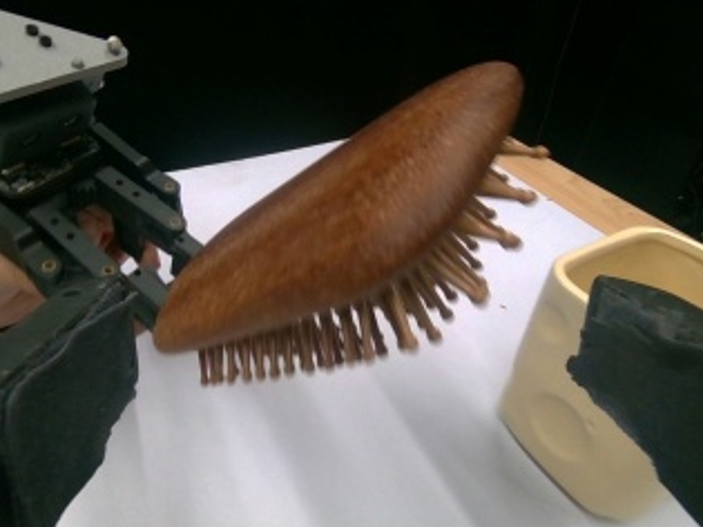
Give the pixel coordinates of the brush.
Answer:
[344,217]

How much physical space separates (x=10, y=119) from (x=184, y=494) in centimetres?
18.9

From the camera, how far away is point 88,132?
8.65 inches

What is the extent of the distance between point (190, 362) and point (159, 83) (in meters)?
0.78

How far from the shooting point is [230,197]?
458 mm

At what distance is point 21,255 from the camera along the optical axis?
180 millimetres

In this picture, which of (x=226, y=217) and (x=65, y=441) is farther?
(x=226, y=217)

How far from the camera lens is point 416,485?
0.25 metres

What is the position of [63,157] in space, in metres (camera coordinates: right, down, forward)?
(-0.128, -0.047, 0.205)

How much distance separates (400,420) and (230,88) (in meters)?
0.90

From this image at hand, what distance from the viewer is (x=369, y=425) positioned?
0.910 feet

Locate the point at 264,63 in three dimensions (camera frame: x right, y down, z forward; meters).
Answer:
(-0.185, -0.422, 1.009)

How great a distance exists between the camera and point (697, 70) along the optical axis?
1269 mm

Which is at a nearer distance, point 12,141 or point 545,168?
point 12,141

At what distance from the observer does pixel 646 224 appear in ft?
1.61

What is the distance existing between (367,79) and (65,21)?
2.192 feet

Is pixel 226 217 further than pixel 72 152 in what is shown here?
Yes

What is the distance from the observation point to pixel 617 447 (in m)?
0.21
